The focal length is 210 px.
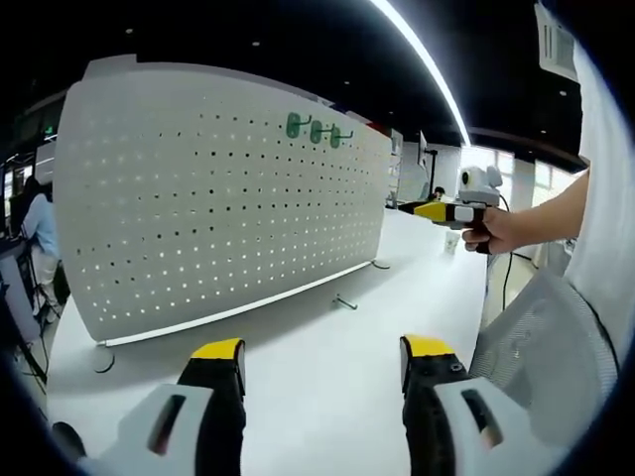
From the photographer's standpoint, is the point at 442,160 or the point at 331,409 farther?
the point at 442,160

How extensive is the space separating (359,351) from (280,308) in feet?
0.53

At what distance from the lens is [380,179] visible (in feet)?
1.76

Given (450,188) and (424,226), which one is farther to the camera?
(450,188)

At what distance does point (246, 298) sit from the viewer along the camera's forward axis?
0.34 metres

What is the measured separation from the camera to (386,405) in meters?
0.18

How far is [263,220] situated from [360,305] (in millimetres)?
245

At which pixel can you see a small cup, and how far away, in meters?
(451, 243), 0.799 meters

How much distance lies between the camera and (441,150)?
15.292 ft

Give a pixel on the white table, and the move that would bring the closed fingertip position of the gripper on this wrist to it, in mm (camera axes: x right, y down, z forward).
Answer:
(327, 387), offset (11, 127, 88)

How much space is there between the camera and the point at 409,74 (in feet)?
7.27

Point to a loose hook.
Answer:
(346, 303)

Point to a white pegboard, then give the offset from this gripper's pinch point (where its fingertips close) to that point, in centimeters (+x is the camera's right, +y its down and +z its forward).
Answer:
(218, 198), offset (-13.8, -11.0, 13.6)

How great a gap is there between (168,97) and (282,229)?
280 mm

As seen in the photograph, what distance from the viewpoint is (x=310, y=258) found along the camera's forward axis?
16.72 inches

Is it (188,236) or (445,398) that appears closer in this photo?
(445,398)

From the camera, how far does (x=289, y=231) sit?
14.47 inches

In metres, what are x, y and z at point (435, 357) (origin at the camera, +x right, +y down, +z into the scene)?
(0.052, 0.053, 0.075)

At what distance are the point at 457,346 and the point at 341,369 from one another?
21.2 centimetres

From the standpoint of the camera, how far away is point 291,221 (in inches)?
14.34

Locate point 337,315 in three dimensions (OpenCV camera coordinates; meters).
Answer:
(0.030, 0.133, 0.363)
